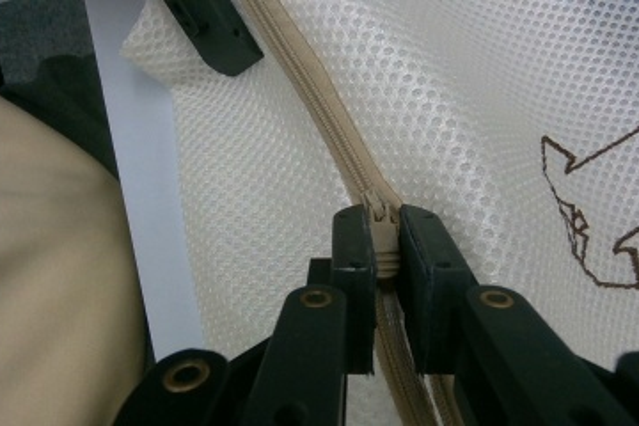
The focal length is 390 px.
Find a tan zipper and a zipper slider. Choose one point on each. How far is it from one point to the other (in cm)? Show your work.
Tan zipper: pixel (370, 189), depth ≈ 10.3 cm
Zipper slider: pixel (384, 224), depth ≈ 9.8 cm
Gap across the image ≈ 1.0 cm
Depth gap = 10.3 - 9.8 = 0.5 cm
Distance = sqrt(gap across the image^2 + depth gap^2) = sqrt(1.0^2 + 0.5^2) = 1.1 cm
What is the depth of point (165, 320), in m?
0.143
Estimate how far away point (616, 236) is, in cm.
14.6
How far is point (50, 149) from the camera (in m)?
0.211
